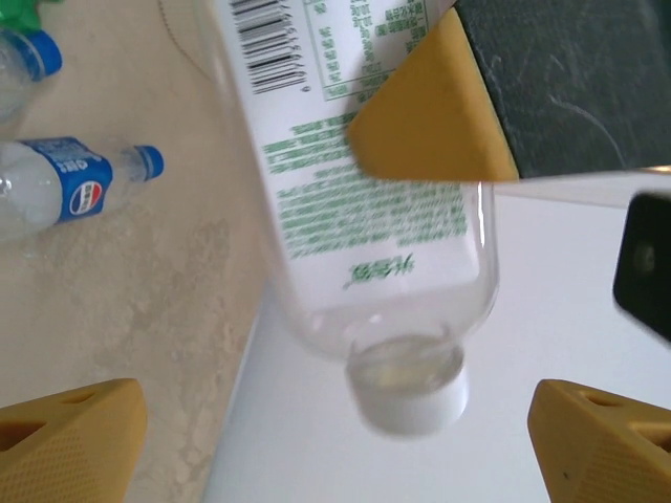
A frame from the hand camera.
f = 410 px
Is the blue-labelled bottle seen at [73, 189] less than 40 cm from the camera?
Yes.

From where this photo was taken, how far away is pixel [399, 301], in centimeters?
11.5 cm.

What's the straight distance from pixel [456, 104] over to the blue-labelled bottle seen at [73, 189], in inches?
11.0 in.

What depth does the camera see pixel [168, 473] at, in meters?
0.510 m.

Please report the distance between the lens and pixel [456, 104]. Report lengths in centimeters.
8.1 cm.

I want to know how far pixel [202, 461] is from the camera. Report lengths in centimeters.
57.9 cm.

